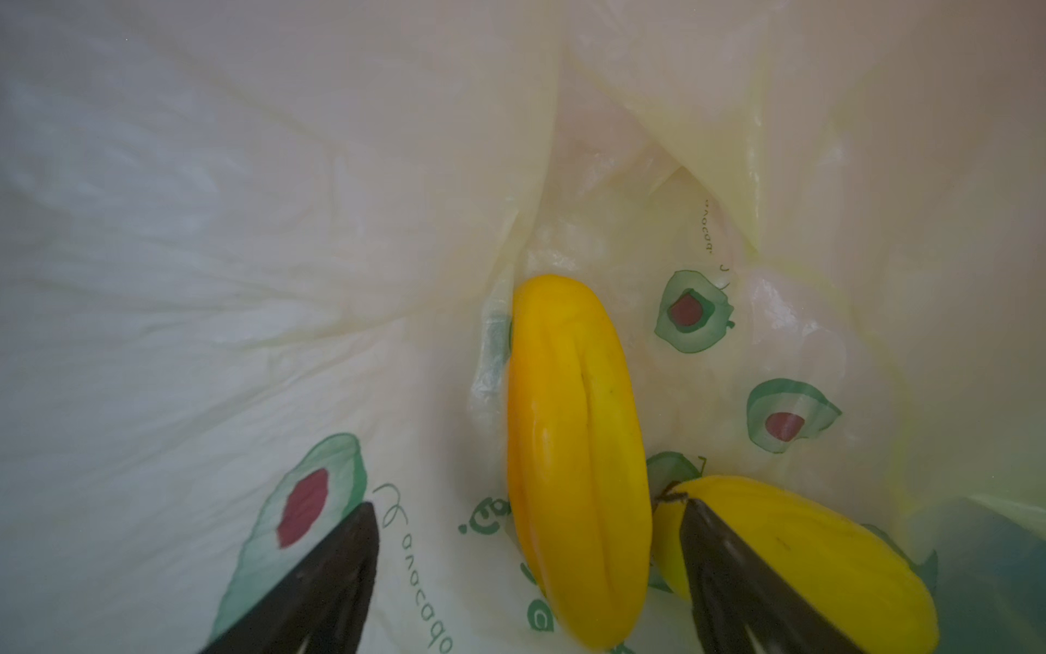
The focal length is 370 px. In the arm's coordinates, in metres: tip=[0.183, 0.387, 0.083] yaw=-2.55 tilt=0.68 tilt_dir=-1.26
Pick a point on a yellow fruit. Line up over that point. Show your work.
Yellow fruit: at (571, 453)
Going straight down, the gripper lands at: (489, 464)
Offset right in the picture ≈ 0.022 m
Offset up in the picture ≈ 0.011 m
Picture right, in the arm's axes = (cos(yaw), sin(yaw)) = (cos(-2.55), sin(-2.55)) = (-0.830, -0.558)
Picture up, in the arm's axes = (-sin(yaw), cos(yaw)) = (0.558, -0.830)
Move = offset right × picture right + offset up × picture up = 0.022 × (-0.830, -0.558) + 0.011 × (0.558, -0.830) = (-0.012, -0.021) m
Goal = tip + move = (0.183, 0.387) + (-0.012, -0.021) = (0.171, 0.366) m
Distance to move = √((-0.012)² + (-0.021)²) = 0.024 m
Lined up to begin with (within 0.02 m)? 0.024 ≥ 0.02, so no
